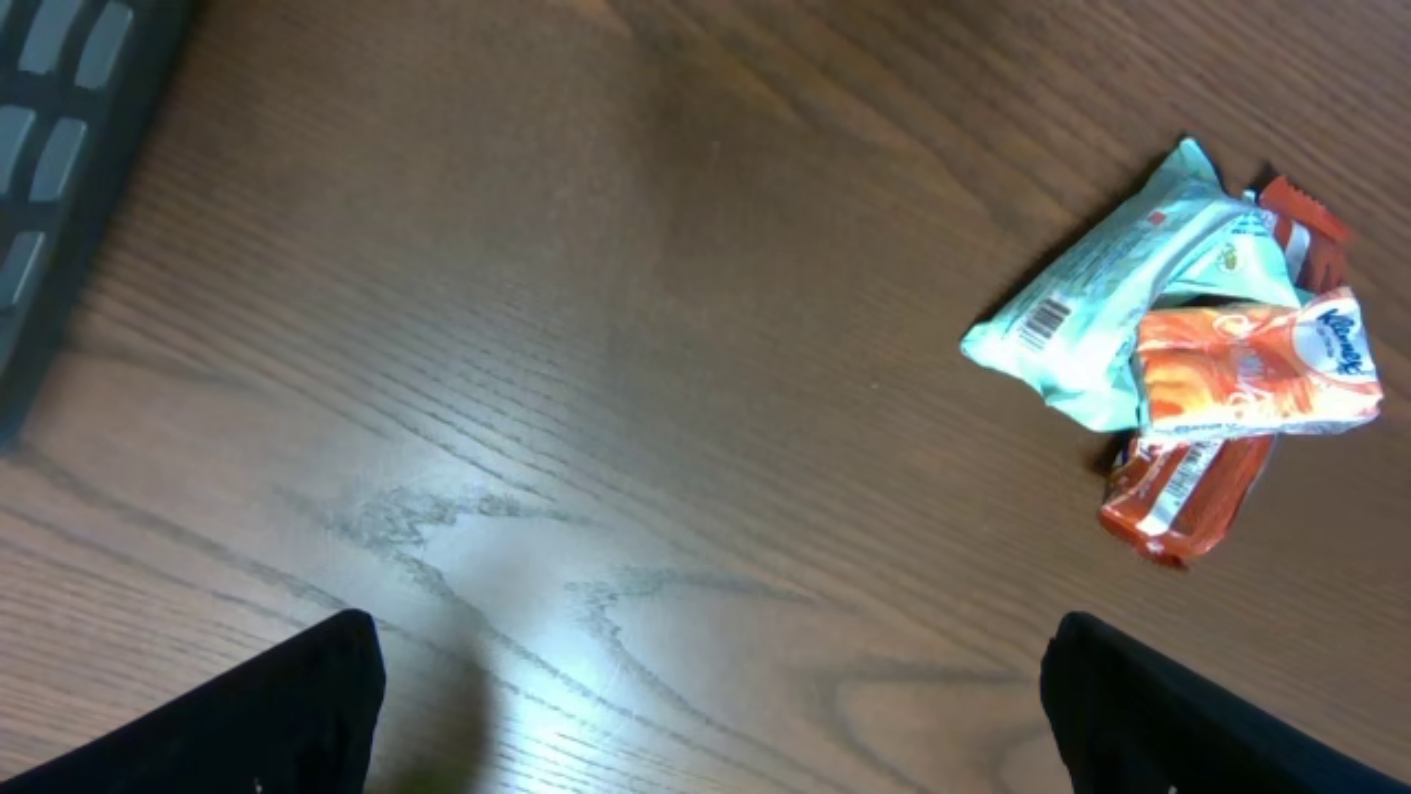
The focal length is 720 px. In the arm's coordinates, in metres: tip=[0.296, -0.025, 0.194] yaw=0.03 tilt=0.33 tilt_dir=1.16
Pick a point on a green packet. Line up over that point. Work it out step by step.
Green packet: at (1182, 245)
Where the gripper would land: (636, 404)
Gap right in the picture ~ 0.200 m
Gap up in the picture ~ 0.065 m
Picture right, in the arm's axes = (cos(yaw), sin(yaw)) = (cos(0.03), sin(0.03)) = (1.000, 0.030)
Picture up, in the arm's axes = (-sin(yaw), cos(yaw)) = (-0.030, 1.000)
Move = gap right * picture right + gap up * picture up = 0.200 * (1.000, 0.030) + 0.065 * (-0.030, 1.000) = (0.198, 0.071) m
Target = tip + move = (0.296, -0.025) + (0.198, 0.071) = (0.494, 0.046) m
Length of the move = sqrt(0.198**2 + 0.071**2) = 0.210 m
Lined up already (within 0.02 m)? 0.210 >= 0.02, so no
